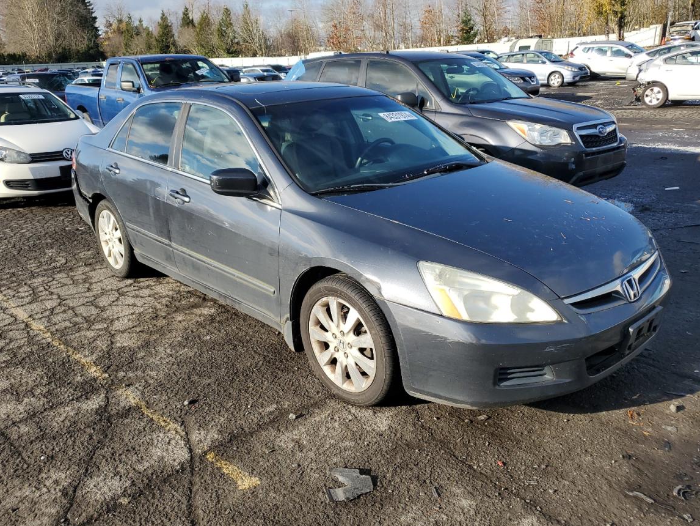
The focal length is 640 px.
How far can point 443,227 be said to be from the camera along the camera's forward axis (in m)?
3.28

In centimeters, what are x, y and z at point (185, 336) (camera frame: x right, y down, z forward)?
(-113, 51, 442)

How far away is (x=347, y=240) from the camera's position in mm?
3300

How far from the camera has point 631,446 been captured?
303cm

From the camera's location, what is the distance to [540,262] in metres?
3.05

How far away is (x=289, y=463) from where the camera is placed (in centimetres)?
300

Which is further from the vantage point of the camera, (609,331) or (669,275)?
(669,275)

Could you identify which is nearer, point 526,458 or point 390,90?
point 526,458

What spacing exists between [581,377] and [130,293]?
366 centimetres

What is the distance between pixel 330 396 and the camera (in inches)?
141

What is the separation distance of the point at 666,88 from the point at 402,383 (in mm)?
16672

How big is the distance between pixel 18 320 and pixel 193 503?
2.78 m

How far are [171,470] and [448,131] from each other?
3093mm

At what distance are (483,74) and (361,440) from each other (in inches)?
243

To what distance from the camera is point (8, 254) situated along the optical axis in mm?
6446

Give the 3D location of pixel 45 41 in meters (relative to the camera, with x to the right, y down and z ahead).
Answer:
(-31.80, -23.06, 66.25)

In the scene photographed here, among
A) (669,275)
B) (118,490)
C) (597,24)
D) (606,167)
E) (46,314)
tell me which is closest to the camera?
(118,490)

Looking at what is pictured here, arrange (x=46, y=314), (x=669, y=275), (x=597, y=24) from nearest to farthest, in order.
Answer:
(x=669, y=275) → (x=46, y=314) → (x=597, y=24)

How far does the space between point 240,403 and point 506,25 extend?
74.2 m

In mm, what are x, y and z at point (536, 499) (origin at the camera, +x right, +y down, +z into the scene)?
(780, 986, 2707)

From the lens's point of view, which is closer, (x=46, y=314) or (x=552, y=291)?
(x=552, y=291)

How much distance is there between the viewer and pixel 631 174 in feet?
30.0

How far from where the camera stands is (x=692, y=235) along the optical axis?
6.15 meters
